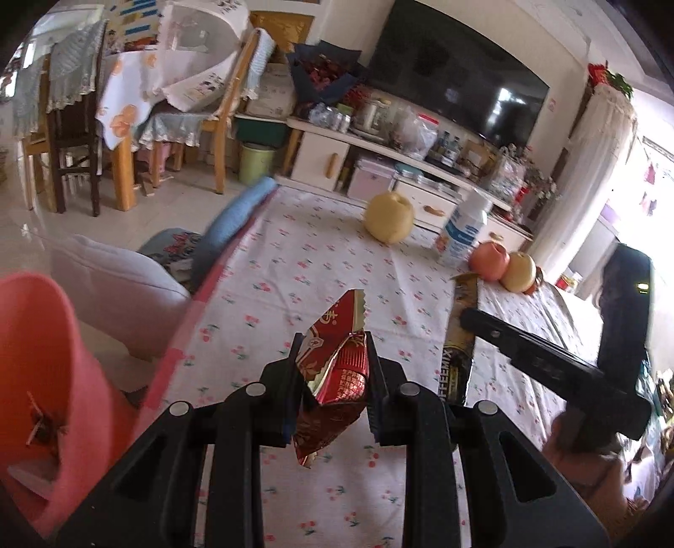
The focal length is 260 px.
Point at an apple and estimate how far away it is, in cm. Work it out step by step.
Location: (389, 213)
Edges: (367, 206), (411, 228)
Apparent span = sqrt((411 - 367)^2 + (228 - 206)^2) = 49 px
True span: about 7.5 cm
Distance = focal length * true span / apparent span = 260 * 7.5 / 49 = 39.8 cm
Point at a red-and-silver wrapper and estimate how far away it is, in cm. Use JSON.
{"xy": [333, 366], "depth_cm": 8.7}
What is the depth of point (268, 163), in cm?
133.1
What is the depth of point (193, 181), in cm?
129.5
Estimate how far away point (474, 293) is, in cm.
19.0
